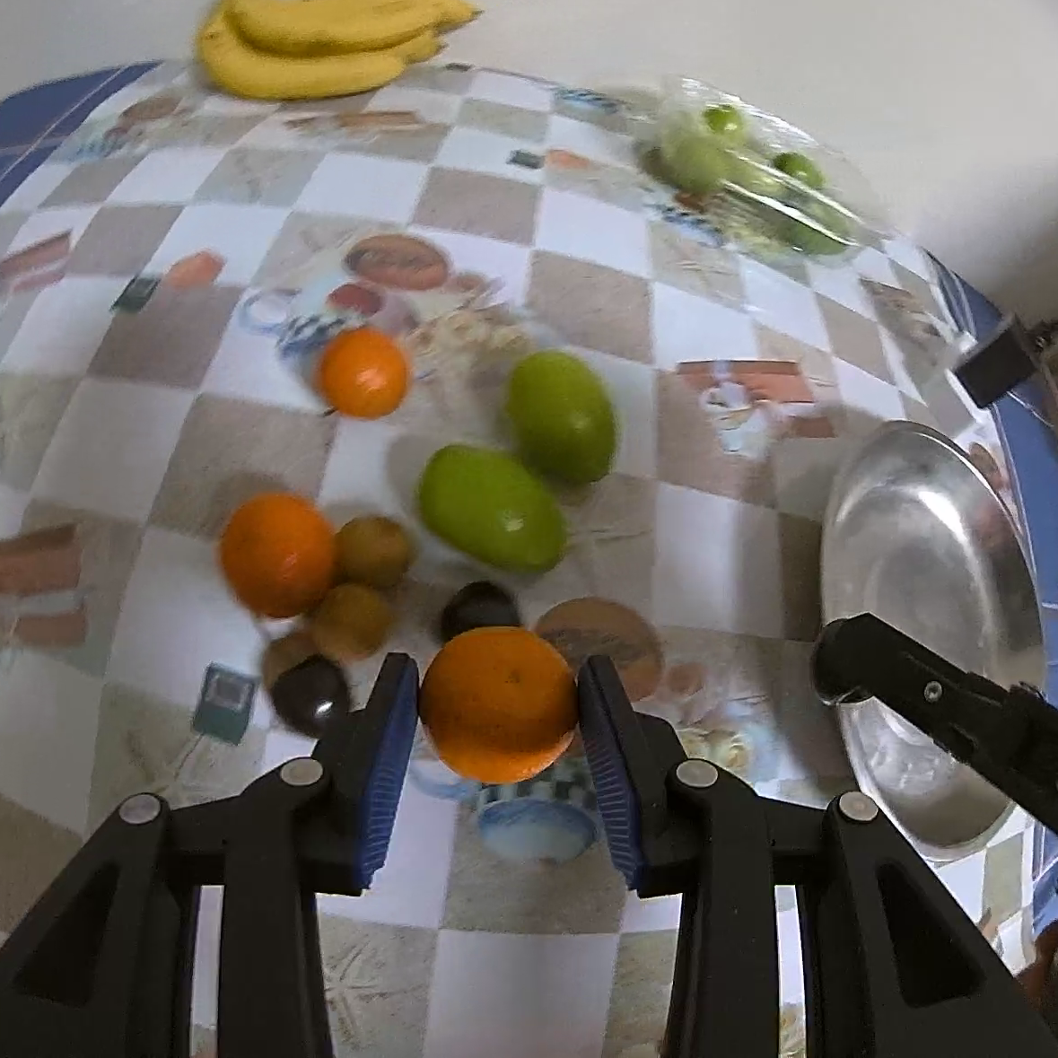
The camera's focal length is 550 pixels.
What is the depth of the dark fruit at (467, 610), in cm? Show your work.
Actual size ≈ 2.5 cm
Edge pixels: (440, 616), (513, 600)
Apparent size = √((513 - 440)² + (616 - 600)²) = 75 px
Depth = focal length · actual size / apparent size = 550 · 2.5 / 75 = 18.3 cm
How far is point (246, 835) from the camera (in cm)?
6.4
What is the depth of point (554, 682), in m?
0.12
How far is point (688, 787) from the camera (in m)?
0.08
